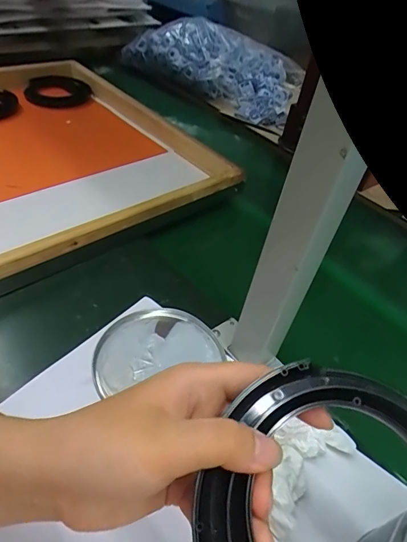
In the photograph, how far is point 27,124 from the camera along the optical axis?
74.0 cm

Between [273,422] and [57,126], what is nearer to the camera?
[273,422]

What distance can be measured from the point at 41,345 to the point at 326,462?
11.52 inches

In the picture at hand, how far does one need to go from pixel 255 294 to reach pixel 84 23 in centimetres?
72.9

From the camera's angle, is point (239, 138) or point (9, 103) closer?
point (9, 103)

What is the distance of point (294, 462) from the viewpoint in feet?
1.102

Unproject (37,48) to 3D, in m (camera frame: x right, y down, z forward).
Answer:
(-0.324, -0.433, 0.763)

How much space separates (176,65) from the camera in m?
0.869

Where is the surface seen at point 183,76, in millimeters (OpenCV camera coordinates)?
(-44, -436, 877)

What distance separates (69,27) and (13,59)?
14.7cm

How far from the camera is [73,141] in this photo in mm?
845

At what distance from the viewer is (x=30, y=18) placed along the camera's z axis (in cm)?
65.9

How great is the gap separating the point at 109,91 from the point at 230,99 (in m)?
0.266

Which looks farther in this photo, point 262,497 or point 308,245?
point 308,245

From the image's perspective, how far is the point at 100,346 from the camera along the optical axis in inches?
16.06

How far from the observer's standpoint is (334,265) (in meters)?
0.874

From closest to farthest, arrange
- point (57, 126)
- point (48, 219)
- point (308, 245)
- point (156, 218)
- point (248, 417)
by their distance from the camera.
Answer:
point (248, 417)
point (308, 245)
point (156, 218)
point (48, 219)
point (57, 126)

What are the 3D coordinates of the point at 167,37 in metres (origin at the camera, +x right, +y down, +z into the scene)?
(-0.080, -0.514, 0.862)

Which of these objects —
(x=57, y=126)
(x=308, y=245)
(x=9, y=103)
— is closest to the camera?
(x=308, y=245)

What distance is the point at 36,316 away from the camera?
0.429 metres

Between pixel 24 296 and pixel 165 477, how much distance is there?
34.7cm

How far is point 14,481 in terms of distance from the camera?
17.9 cm

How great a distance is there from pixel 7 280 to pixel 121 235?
0.474 ft
